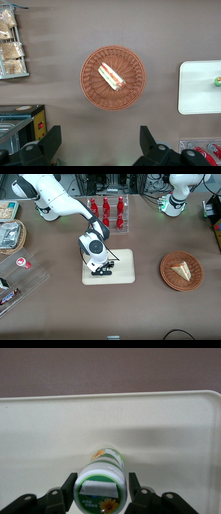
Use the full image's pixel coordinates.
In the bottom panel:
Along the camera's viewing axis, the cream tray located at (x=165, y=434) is 20.3 centimetres out.
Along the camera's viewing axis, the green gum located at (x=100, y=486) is 12.8 centimetres out.
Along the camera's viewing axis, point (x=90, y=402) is 20.3 centimetres out.
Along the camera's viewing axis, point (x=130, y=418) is 20.3 centimetres out.
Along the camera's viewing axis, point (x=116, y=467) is 14.1 centimetres out.
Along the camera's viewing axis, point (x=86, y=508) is 13.1 centimetres out.
